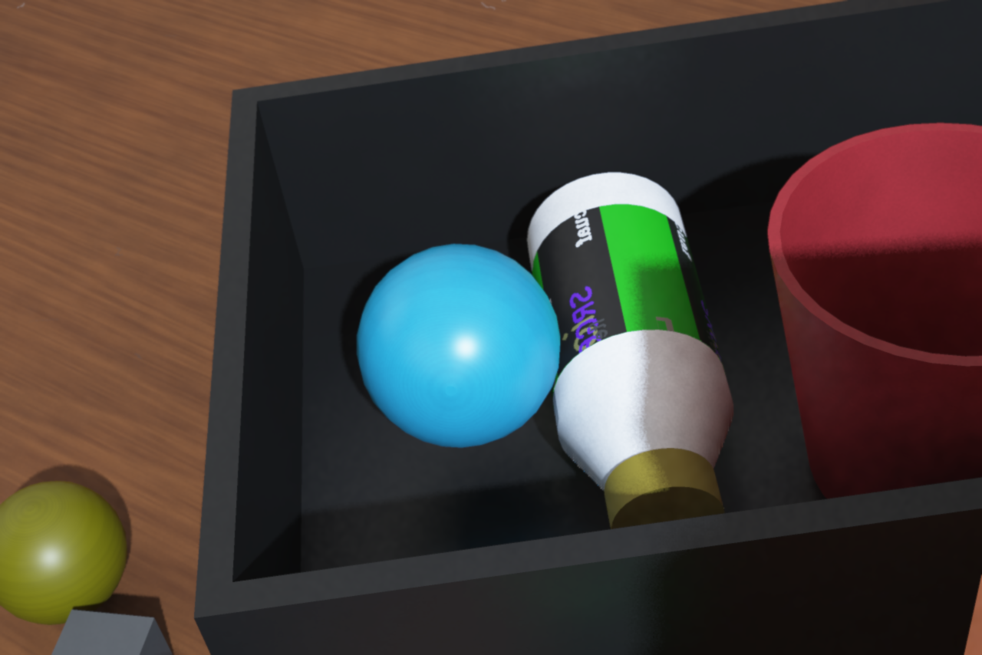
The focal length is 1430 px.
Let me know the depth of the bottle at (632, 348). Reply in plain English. The depth at the bottle at (632, 348) is 39 cm.
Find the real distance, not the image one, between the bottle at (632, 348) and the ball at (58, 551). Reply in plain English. The distance separating the bottle at (632, 348) and the ball at (58, 551) is roughly 16 cm.
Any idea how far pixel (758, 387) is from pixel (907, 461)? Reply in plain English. Straight-line distance, pixel (758, 387) to pixel (907, 461): 8 cm.
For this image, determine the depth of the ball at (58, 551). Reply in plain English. The camera sees the ball at (58, 551) at a depth of 38 cm.
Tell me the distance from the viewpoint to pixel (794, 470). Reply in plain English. The picture puts pixel (794, 470) at a depth of 41 cm.
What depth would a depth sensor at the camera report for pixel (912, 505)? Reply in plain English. From the lens, pixel (912, 505) is about 31 cm away.
